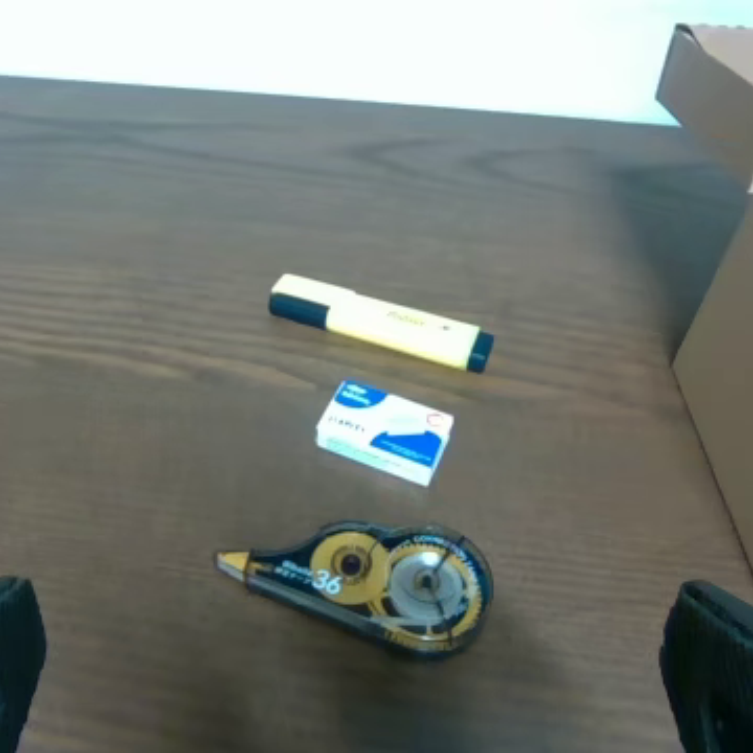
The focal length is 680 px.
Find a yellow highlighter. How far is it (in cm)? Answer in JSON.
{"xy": [308, 302], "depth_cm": 35.0}
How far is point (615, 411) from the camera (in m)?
0.324
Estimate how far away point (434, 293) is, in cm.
38.5
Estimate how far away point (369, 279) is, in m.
0.392
